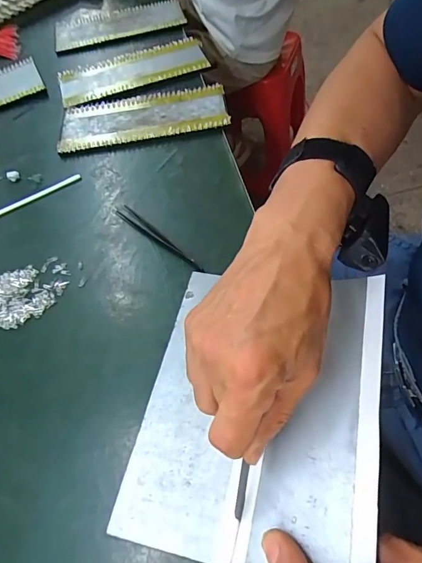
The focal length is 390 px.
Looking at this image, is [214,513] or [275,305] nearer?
[275,305]

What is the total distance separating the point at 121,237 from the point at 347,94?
0.776ft

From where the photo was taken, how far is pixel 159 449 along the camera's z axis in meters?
0.275

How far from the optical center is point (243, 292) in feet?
0.748

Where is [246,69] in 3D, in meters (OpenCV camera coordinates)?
(0.086, -0.506, 0.926)

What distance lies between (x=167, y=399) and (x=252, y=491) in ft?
0.281

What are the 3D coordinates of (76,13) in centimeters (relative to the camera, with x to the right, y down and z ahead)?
(-20.9, -42.1, 62.4)

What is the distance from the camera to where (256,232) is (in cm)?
25.3

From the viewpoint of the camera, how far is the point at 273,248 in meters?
0.237

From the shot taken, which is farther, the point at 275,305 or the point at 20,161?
the point at 20,161

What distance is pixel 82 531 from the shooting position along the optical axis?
0.260 metres

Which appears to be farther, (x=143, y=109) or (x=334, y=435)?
(x=143, y=109)

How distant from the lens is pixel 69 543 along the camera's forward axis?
258 millimetres

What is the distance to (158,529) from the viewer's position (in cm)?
25.0

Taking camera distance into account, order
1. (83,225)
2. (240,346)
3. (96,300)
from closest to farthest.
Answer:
(240,346), (96,300), (83,225)

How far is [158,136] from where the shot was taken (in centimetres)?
45.6

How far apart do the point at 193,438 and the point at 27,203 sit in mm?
298

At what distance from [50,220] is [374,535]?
37.4 cm

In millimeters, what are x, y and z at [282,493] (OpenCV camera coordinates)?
(45, 131, 243)

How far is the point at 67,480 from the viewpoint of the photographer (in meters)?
0.278

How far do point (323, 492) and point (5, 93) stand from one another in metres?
0.591

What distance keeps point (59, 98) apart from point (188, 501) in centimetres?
48.7

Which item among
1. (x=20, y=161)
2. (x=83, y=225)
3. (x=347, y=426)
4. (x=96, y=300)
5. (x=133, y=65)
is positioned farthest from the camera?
(x=133, y=65)
